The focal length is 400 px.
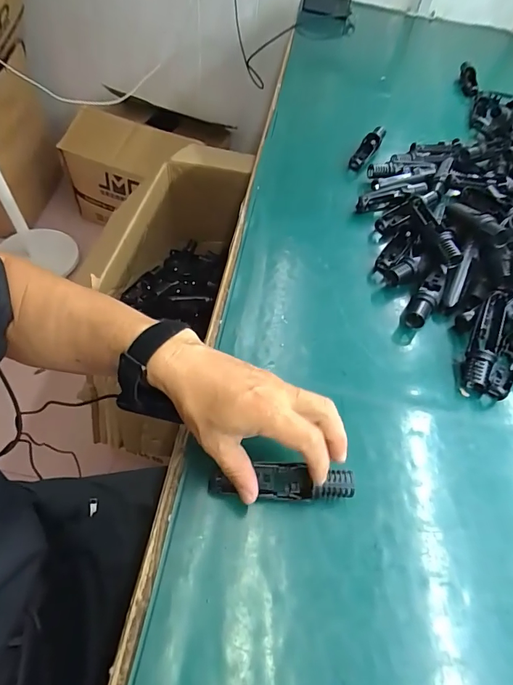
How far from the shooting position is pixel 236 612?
307mm

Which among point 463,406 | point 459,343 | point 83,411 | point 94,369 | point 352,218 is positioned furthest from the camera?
point 83,411

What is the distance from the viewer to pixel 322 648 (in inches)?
11.90

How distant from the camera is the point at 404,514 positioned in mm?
367

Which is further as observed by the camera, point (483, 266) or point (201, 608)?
point (483, 266)

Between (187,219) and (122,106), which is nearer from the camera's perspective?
(187,219)

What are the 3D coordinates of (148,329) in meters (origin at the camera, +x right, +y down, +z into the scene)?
(-0.089, -0.010, 0.331)

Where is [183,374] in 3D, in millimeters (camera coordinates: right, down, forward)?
(-56, 25, 309)

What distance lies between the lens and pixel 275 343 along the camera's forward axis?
18.19 inches

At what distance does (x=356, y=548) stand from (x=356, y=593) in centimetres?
3.4

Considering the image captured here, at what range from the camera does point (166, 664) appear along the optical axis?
284 mm

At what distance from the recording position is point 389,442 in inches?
15.99

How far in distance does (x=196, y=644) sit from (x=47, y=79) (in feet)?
5.925

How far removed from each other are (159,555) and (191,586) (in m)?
0.036

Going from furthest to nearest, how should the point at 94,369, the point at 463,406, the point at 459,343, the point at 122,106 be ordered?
the point at 122,106
the point at 459,343
the point at 463,406
the point at 94,369

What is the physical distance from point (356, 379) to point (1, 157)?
1847mm

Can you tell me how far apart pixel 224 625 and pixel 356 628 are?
0.103 metres

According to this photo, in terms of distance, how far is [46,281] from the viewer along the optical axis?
1.158 ft

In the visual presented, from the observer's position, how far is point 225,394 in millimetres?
306

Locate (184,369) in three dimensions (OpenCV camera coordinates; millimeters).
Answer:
(-56, 21, 311)

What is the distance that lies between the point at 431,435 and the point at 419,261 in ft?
0.785

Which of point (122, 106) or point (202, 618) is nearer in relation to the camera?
point (202, 618)

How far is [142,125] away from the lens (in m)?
1.516
